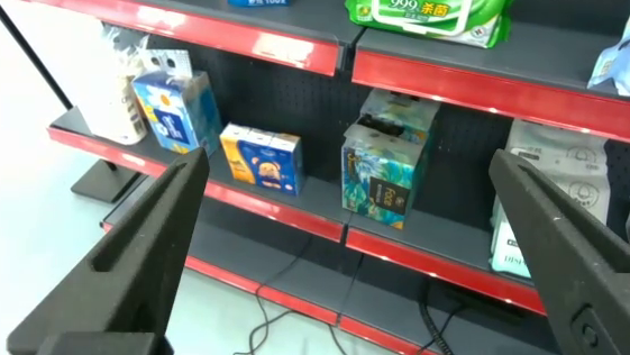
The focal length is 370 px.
<question>How far does the point at column 94, row 290 lie from the point of view of this shot? Report lengths in cm. Reply in plain English.</question>
<answer>Estimated at 7.4 cm.</answer>
<question>Please determine how far apart the point at column 384, row 345 and the green wipes pack at column 431, row 1 are. Report lengths in cm. Reply in plain English.</question>
<answer>Approximately 83.7 cm.</answer>
<question>Which of the point at column 622, row 219 or the green wipes pack at column 431, row 1 is the shorter distance from the camera? Reply in plain English.</question>
<answer>It looks like the green wipes pack at column 431, row 1 is nearer.</answer>
<question>Distance of the point at column 384, row 345 from the lens? Report lengths in cm. Reply in plain English.</question>
<answer>Looks like 95.4 cm.</answer>
<question>how much further is the point at column 456, row 303 than the point at column 614, row 53 from the cam
Report lengths in cm. Reply in plain English.</question>
<answer>Approximately 59.6 cm.</answer>
